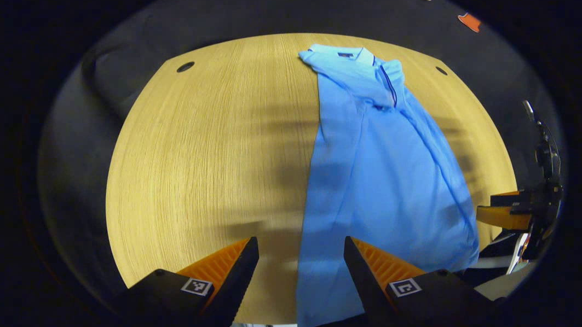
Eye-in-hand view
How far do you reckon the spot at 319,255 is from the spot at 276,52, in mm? 486 millimeters
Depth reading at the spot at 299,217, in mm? 204 millimeters
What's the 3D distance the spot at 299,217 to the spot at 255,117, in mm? 183 millimeters
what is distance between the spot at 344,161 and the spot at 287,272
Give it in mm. 178 millimeters
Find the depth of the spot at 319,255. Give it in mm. 176 millimeters
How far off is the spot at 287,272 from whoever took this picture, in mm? 175 millimeters
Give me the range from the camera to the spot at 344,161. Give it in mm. 224 millimeters
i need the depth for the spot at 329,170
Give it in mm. 221 millimeters
